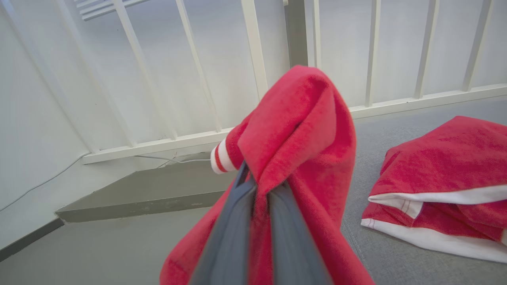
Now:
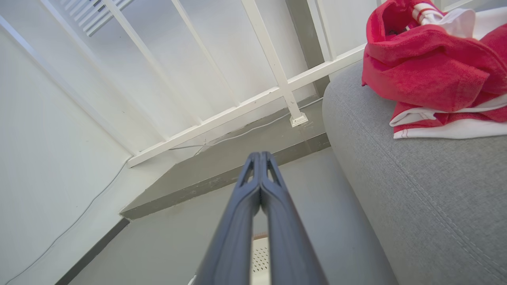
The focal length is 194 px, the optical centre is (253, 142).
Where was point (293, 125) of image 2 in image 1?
hidden
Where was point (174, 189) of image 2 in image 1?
[126, 200]
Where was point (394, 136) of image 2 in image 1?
[361, 222]
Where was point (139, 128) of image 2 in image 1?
[108, 125]
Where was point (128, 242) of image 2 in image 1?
[55, 248]
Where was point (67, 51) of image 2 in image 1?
[55, 27]
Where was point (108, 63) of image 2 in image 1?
[96, 51]
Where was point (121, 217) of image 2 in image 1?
[56, 216]
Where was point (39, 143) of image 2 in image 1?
out of view
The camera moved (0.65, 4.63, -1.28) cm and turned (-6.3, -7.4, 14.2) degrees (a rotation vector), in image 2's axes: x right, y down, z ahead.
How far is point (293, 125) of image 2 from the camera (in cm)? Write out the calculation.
Match in image 1: hidden, so can't triangulate
Depth: about 84.3 cm
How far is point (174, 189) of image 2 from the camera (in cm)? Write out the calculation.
Match in image 1: (126, 200)
Lens distortion: small
With the camera's turn undone = (126, 200) rotated by (6.3, 7.4, -14.2) degrees = (176, 198)
Shift in y = 198 - 189 = 9 px, too small to triangulate
Depth: about 91.7 cm
